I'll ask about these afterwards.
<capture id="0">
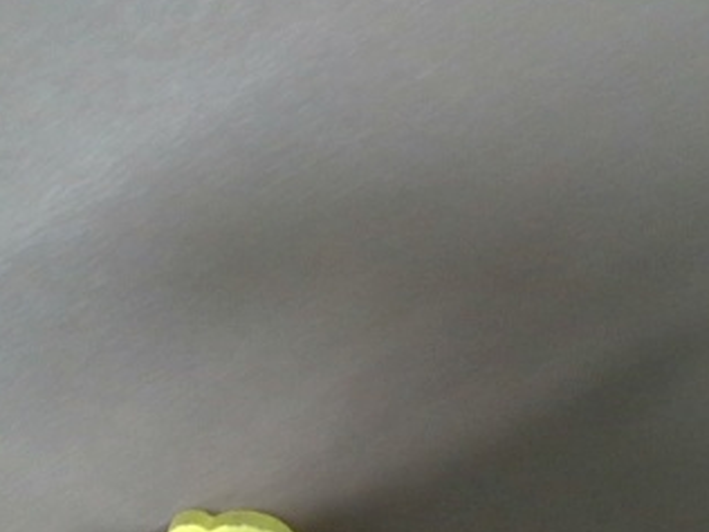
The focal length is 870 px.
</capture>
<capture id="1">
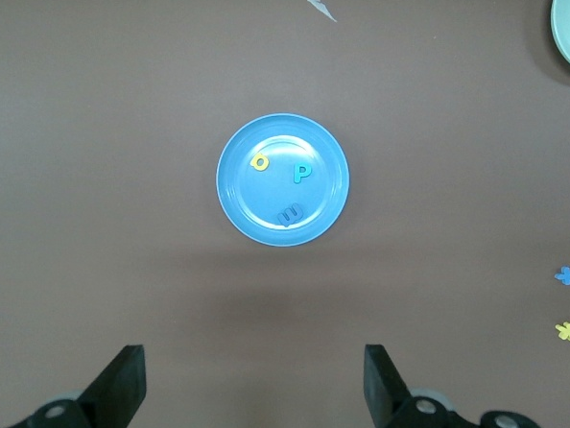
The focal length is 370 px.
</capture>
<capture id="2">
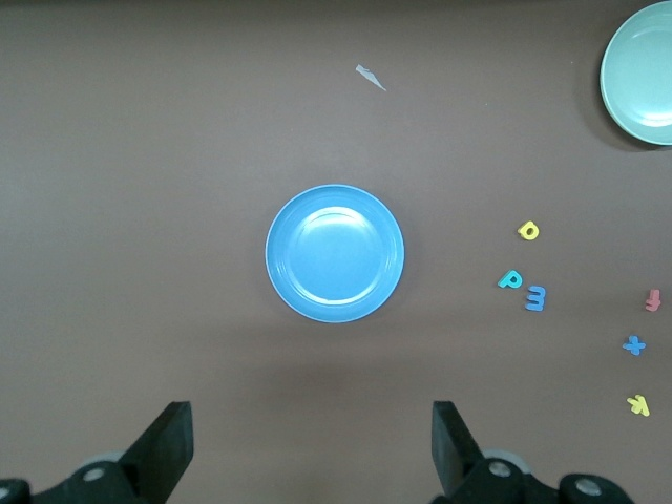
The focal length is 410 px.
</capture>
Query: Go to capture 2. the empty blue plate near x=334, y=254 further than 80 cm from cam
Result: no
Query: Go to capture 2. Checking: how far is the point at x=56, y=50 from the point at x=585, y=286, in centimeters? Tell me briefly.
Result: approx 85.0 cm
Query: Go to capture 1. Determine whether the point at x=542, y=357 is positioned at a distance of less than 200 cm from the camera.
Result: yes
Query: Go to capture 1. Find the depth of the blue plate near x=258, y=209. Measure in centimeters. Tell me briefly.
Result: I'd say 57.3 cm.
